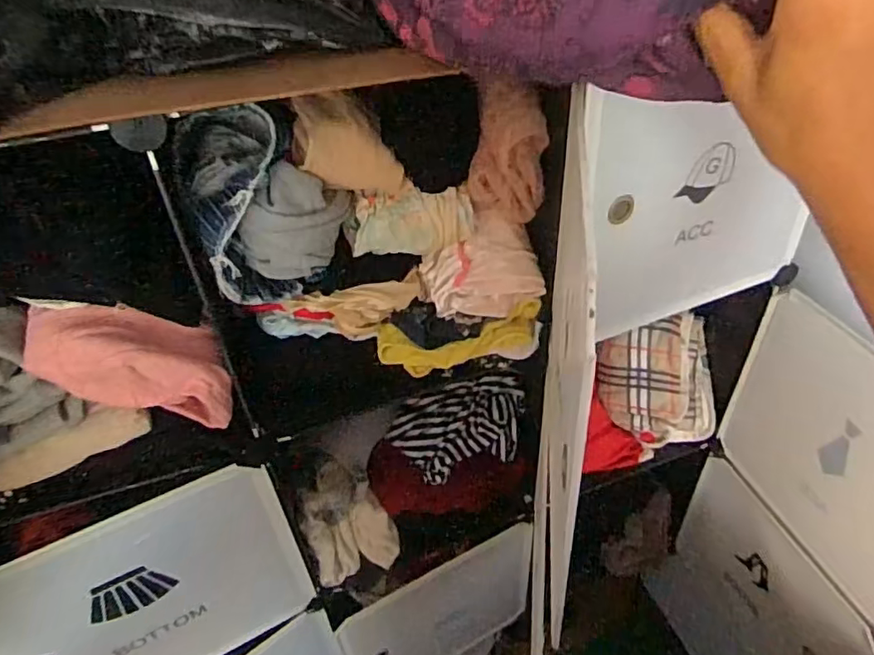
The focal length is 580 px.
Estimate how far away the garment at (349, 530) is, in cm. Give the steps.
Edge pixels: (322, 460), (360, 567)
Real span: about 16.5 cm
Span in pixels = sqrt((360 - 322)^2 + (567 - 460)^2) = 114 px
Depth = focal length * real span / span in pixels = 580 * 16.5 / 114 = 83.9 cm
